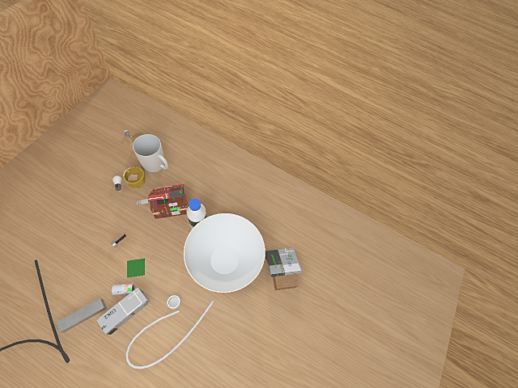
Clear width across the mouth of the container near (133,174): 5 cm
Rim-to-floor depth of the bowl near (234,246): 10 cm
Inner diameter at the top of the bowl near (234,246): 21 cm
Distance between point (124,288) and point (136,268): 6 cm
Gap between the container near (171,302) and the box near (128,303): 5 cm
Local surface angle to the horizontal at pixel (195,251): 57 deg
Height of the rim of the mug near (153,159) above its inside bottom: 10 cm
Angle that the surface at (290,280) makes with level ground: 0 deg
